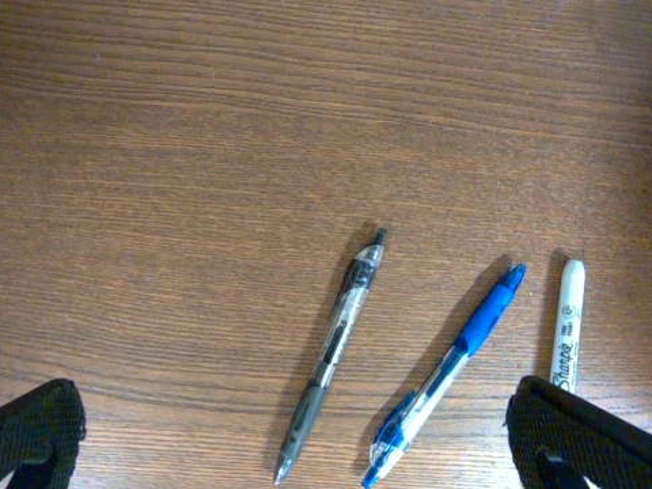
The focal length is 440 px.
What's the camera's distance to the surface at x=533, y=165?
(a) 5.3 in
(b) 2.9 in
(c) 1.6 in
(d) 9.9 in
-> d
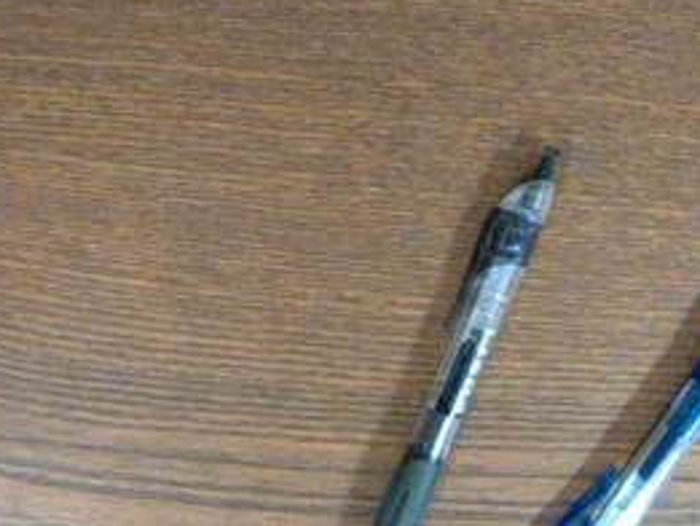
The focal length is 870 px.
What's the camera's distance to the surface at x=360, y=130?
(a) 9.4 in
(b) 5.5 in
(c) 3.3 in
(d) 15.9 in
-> a
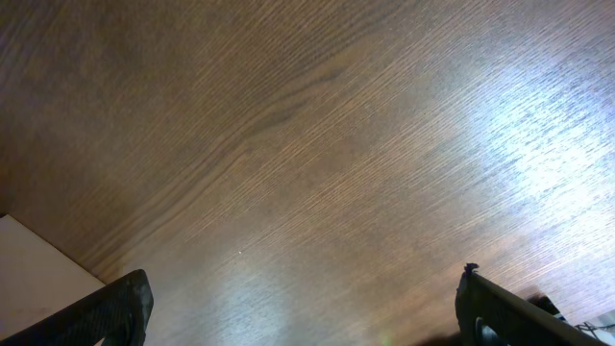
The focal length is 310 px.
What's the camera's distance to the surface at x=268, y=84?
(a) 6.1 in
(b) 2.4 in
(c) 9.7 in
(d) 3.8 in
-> c
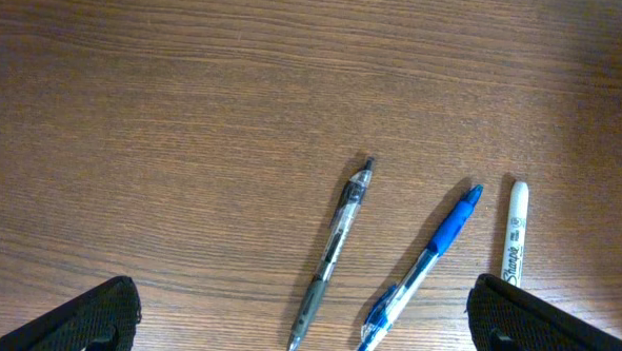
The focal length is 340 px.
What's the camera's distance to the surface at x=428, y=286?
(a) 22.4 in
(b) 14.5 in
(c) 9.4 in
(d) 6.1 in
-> c
